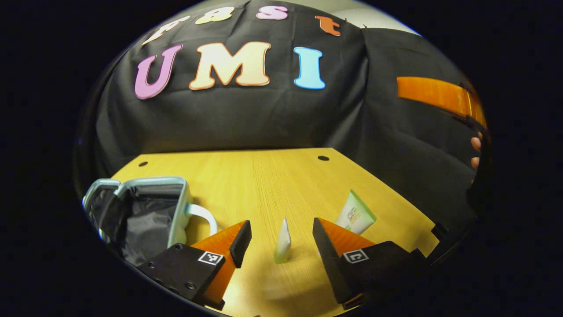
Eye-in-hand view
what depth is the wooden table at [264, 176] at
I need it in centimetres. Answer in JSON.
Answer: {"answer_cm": 44.0}
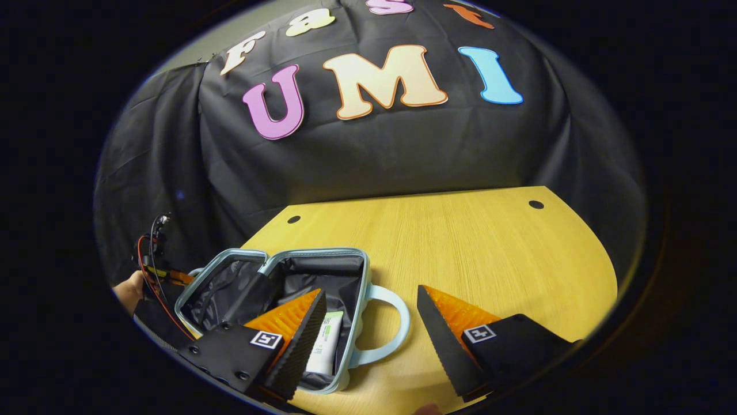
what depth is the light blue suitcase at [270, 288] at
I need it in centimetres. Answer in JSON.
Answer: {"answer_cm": 32.8}
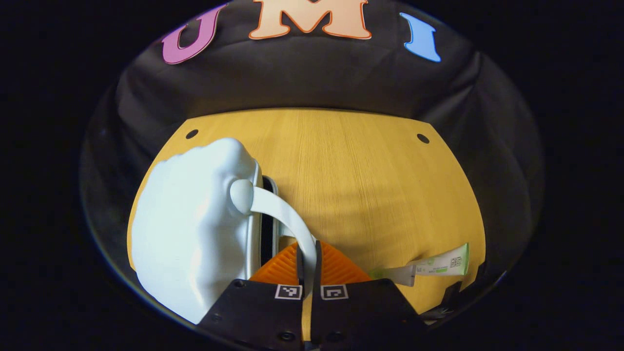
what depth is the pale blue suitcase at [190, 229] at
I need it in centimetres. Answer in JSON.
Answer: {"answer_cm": 9.8}
